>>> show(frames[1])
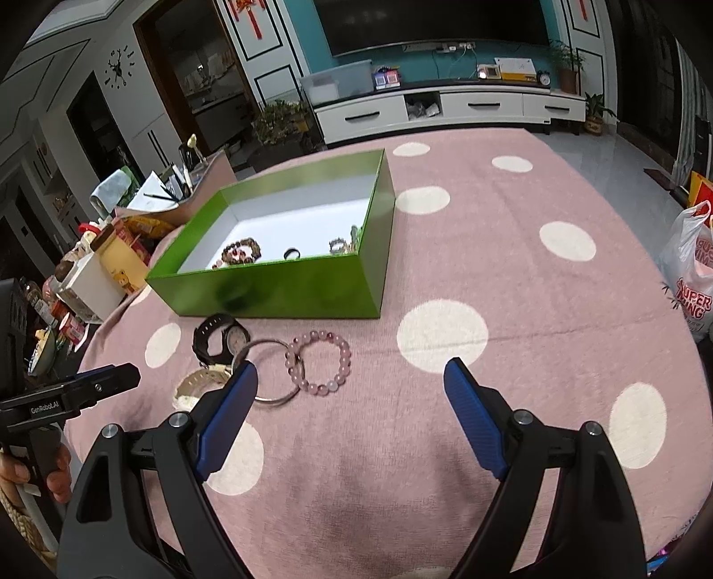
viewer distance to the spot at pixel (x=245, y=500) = 14.7 cm
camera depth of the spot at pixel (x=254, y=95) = 168.6 cm
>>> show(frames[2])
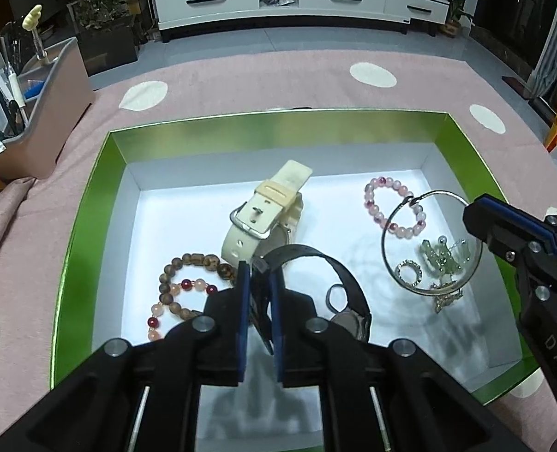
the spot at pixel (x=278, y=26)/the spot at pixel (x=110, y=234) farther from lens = the spot at pixel (x=278, y=26)
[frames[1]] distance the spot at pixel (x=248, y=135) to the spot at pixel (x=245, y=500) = 405.7 cm
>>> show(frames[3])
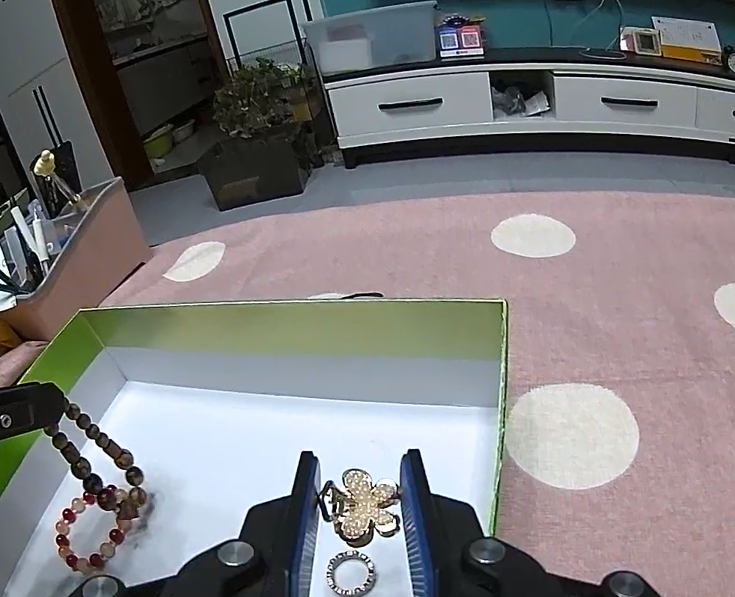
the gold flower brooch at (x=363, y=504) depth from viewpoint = 11.6 cm
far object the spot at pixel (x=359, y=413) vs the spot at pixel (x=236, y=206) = the spot at pixel (x=236, y=206)
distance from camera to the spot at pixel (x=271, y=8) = 167.2 cm
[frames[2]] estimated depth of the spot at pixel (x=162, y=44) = 132.5 cm
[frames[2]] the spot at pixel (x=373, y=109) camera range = 18.6 cm
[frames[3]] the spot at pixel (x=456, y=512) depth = 8.7 cm
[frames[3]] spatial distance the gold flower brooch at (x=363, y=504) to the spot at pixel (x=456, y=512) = 3.7 cm
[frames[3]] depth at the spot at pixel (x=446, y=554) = 7.4 cm
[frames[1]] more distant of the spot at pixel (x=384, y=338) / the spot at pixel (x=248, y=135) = the spot at pixel (x=248, y=135)
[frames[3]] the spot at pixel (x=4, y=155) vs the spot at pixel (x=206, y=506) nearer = the spot at pixel (x=206, y=506)
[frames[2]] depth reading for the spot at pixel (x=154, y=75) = 33.1 cm
